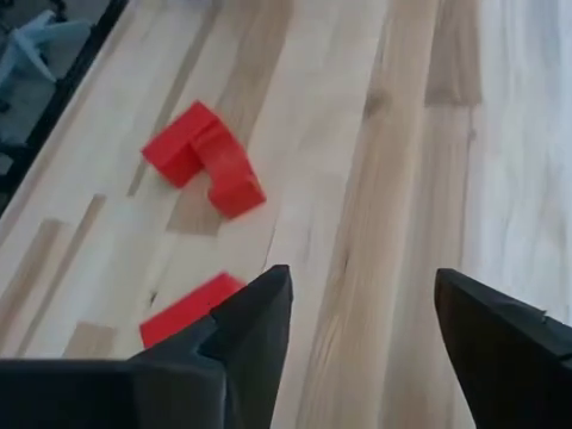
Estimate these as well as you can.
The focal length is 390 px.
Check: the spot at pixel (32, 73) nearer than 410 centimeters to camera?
yep
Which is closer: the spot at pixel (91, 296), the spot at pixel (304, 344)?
the spot at pixel (304, 344)
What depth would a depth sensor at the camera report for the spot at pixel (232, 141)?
approx. 29.3 centimeters
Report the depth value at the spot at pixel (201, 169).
approx. 31.9 centimeters
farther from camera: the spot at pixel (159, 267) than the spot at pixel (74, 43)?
nope
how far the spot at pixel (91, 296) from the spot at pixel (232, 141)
approx. 15.5 centimeters
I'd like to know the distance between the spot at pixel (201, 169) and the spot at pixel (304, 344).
approx. 16.5 centimeters
